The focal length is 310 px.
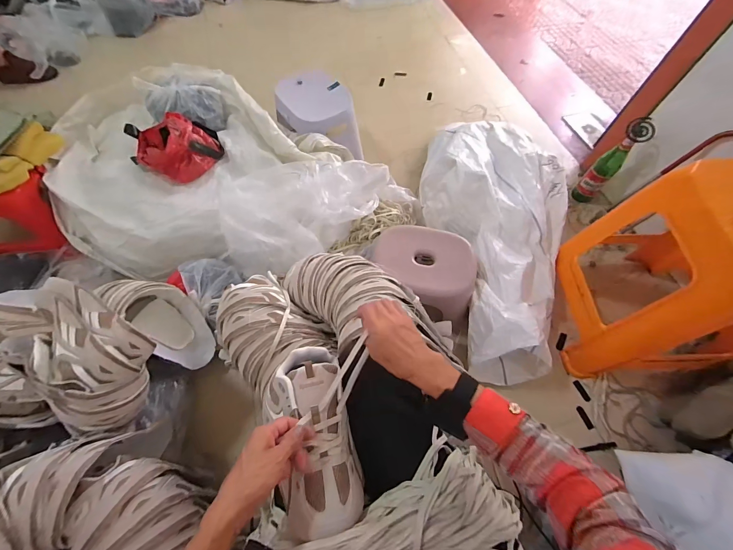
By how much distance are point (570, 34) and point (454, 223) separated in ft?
5.60

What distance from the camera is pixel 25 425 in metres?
0.63

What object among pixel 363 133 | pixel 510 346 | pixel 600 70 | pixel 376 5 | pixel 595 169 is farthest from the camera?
pixel 376 5

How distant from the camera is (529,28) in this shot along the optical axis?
183.1 cm

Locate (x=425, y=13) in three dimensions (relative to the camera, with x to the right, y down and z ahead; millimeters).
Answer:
(332, -1480, 1766)

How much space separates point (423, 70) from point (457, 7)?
0.85 m

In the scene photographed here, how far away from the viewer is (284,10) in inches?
70.74

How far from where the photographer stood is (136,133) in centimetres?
98.1

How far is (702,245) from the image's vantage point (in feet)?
1.79

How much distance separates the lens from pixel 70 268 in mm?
978

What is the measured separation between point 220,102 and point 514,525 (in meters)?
1.37

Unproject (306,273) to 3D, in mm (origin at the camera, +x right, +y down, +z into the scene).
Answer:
(-133, -3, 693)

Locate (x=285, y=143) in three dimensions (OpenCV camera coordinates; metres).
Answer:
(-0.257, -0.420, 0.996)

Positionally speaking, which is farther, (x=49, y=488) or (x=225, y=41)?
(x=225, y=41)

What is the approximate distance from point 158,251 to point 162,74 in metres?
0.72

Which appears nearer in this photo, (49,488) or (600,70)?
(49,488)

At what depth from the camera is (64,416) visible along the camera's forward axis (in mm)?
606

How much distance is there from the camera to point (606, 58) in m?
1.67

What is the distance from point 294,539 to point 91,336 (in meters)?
0.52

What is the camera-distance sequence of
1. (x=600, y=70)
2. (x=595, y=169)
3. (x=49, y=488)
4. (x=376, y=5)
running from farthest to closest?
1. (x=376, y=5)
2. (x=600, y=70)
3. (x=595, y=169)
4. (x=49, y=488)

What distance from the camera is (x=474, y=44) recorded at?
1.65m

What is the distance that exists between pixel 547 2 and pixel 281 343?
9.020 ft

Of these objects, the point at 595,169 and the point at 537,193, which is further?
the point at 595,169
